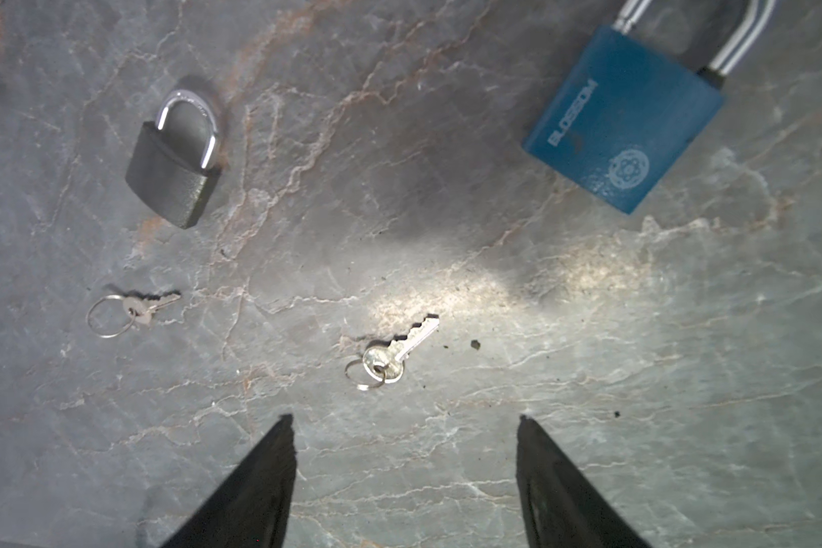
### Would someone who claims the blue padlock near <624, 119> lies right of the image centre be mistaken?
no

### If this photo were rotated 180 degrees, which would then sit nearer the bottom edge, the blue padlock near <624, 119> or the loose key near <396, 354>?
the blue padlock

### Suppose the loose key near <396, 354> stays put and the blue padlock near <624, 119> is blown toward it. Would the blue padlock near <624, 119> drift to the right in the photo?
no

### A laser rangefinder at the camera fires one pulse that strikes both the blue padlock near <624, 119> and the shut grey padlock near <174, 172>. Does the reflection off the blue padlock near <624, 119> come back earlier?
yes

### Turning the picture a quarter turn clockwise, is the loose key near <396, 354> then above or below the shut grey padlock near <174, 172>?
below

